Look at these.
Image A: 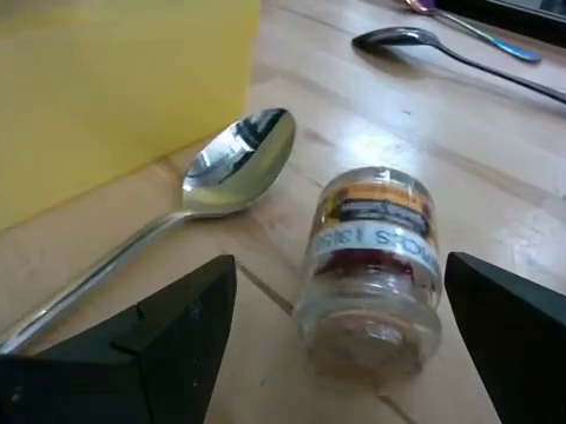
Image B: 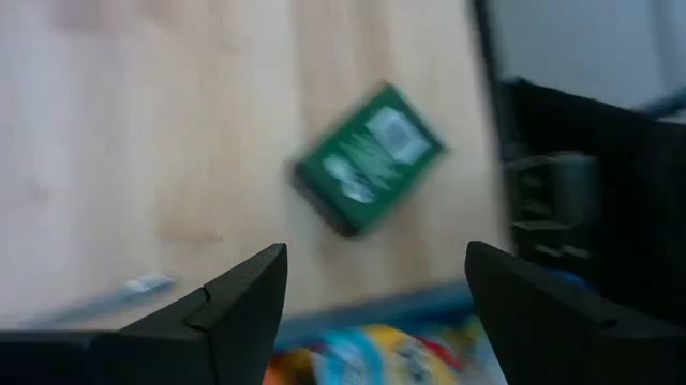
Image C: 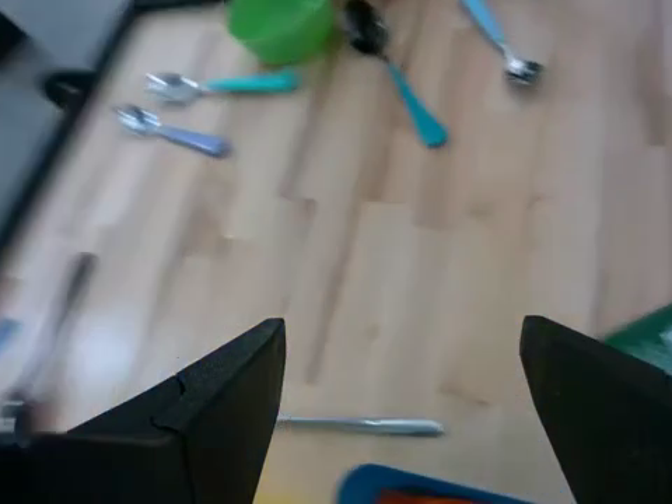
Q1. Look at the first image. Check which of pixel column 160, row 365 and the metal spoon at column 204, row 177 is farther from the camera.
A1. The metal spoon at column 204, row 177

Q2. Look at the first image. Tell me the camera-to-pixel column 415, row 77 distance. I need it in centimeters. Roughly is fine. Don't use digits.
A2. Twenty-seven centimetres

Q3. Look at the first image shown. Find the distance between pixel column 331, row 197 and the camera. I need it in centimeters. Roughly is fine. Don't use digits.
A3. Twelve centimetres

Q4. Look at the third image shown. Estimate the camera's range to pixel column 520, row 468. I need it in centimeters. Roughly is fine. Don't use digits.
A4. Twenty-six centimetres

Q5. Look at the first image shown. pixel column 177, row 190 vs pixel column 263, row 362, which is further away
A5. Pixel column 177, row 190

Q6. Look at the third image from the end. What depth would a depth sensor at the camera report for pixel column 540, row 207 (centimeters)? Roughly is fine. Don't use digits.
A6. Seventeen centimetres

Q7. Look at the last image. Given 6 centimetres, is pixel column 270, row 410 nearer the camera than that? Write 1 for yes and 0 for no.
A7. 0

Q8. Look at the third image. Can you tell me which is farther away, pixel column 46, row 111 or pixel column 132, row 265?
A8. Pixel column 46, row 111

